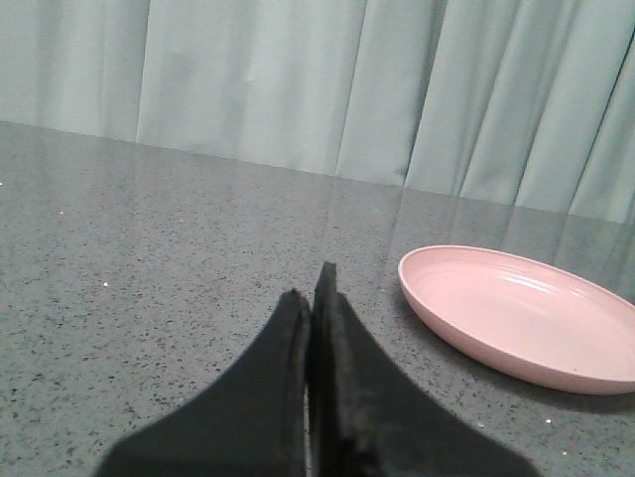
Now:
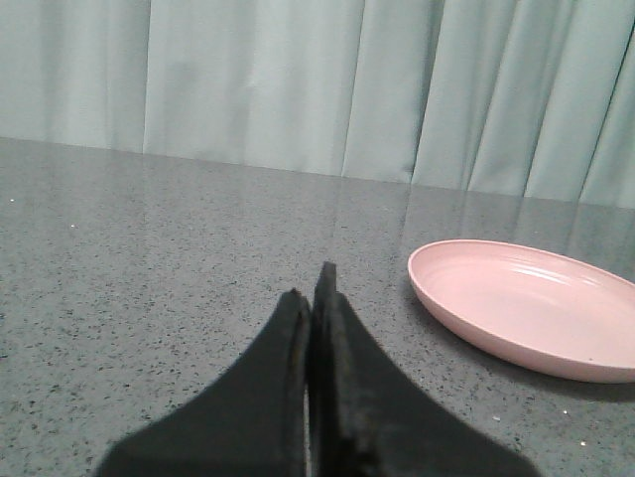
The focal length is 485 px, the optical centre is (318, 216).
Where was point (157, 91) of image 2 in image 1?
[153, 81]
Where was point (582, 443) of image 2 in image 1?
[565, 453]
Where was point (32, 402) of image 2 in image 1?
[14, 390]
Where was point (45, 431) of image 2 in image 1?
[26, 420]
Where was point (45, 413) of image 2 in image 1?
[26, 402]
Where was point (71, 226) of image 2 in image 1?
[60, 212]
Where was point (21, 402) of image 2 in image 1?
[3, 390]
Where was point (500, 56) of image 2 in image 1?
[498, 64]
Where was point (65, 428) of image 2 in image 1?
[47, 418]
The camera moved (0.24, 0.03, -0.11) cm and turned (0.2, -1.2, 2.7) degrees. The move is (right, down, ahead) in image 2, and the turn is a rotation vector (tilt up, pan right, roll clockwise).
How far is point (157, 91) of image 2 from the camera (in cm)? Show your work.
Match in image 1: (153, 81)
Lens distortion: small
Corrected for the turn = (153, 81) rotated by (-0.2, 1.2, -2.7) degrees = (158, 91)
Parallax in x = 158 - 157 = 1 px, too small to triangulate
Depth ≈ 74.1 cm
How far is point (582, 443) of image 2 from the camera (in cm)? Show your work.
Match in image 1: (565, 453)
Lens distortion: small
Corrected for the turn = (565, 453) rotated by (-0.2, 1.2, -2.7) degrees = (589, 445)
Parallax in x = 589 - 582 = 7 px, too small to triangulate
Depth ≈ 25.2 cm
